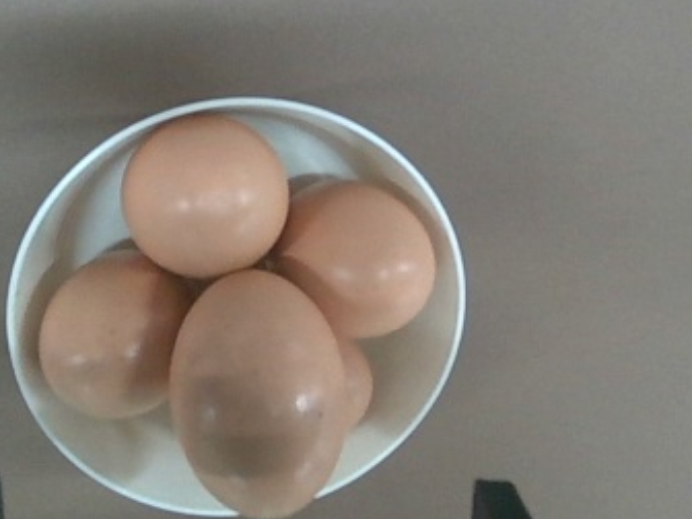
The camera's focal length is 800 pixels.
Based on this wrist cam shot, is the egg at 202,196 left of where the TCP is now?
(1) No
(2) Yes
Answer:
(2)
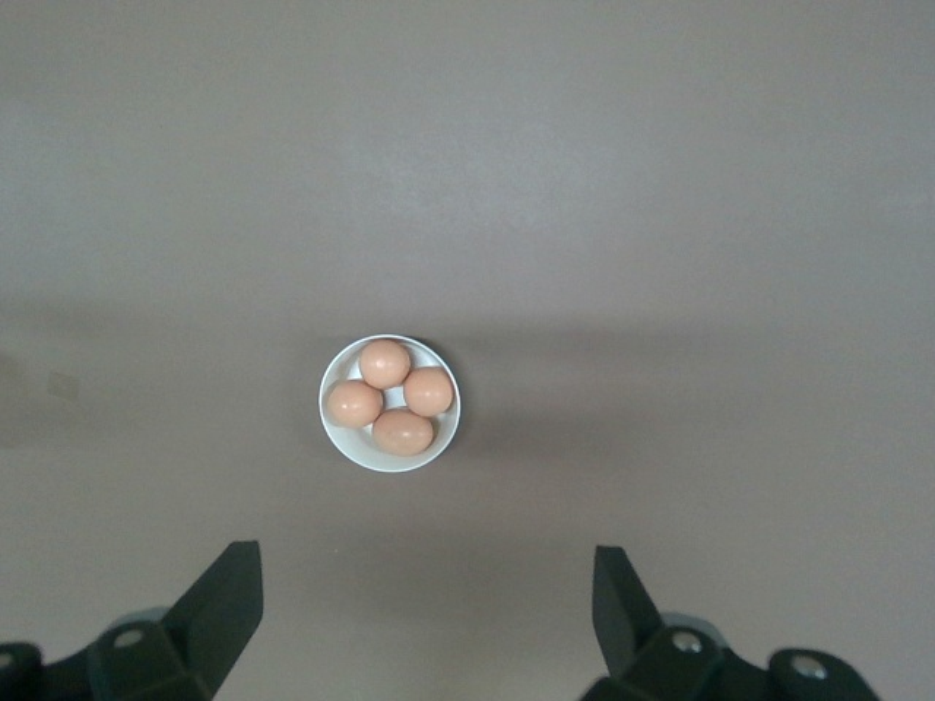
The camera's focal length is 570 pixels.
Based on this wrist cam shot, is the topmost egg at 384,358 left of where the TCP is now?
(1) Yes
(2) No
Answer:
(1)
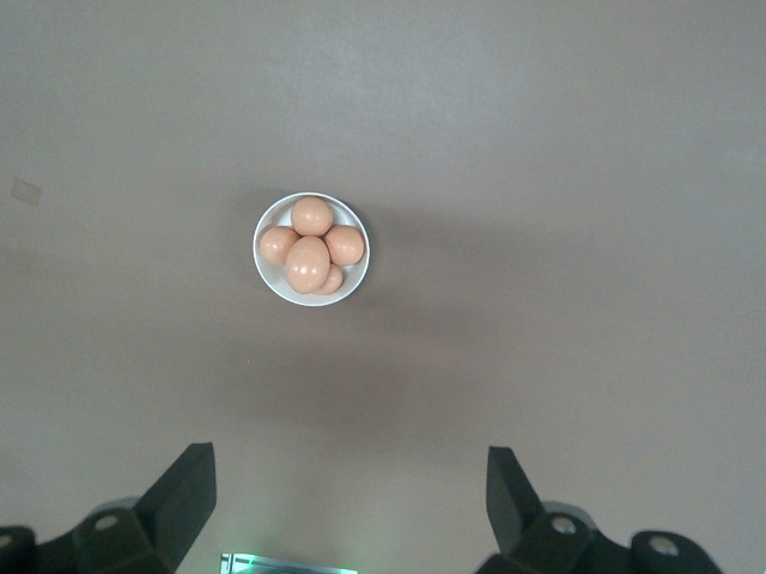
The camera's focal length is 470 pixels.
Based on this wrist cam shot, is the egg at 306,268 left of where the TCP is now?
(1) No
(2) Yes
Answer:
(2)
